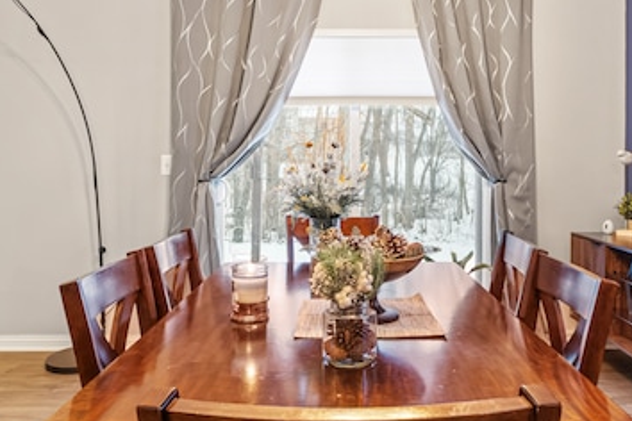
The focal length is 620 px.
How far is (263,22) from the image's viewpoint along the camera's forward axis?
142 inches

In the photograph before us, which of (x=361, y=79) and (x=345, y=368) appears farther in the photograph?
(x=361, y=79)

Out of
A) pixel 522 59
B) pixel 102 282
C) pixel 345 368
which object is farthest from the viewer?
pixel 522 59

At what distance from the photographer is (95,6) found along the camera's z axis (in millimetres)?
3764

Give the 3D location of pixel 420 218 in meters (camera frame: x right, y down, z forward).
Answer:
(0.67, 0.05, 3.96)

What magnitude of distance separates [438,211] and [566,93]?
107cm

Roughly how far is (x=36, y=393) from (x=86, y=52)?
196 cm

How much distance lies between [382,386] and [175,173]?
279 centimetres

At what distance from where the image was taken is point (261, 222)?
4.01 m

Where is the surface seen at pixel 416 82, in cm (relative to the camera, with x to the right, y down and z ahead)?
(63, -80, 381)

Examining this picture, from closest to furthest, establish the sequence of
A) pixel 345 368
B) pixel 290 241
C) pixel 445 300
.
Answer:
pixel 345 368 → pixel 445 300 → pixel 290 241

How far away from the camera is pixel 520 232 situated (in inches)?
142

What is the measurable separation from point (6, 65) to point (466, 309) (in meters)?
3.32

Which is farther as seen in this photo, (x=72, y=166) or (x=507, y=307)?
(x=72, y=166)

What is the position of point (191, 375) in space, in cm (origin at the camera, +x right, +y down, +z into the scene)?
(-24, 32, 125)

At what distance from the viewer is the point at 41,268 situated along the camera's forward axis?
12.9 ft

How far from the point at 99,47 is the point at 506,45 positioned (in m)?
2.46

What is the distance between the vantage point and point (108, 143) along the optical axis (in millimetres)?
3846

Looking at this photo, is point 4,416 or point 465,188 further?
point 465,188

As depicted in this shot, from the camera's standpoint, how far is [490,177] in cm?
363

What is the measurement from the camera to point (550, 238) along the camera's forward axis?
3793 millimetres

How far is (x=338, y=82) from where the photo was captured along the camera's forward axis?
3.85 metres

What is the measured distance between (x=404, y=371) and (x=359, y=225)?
0.95 metres
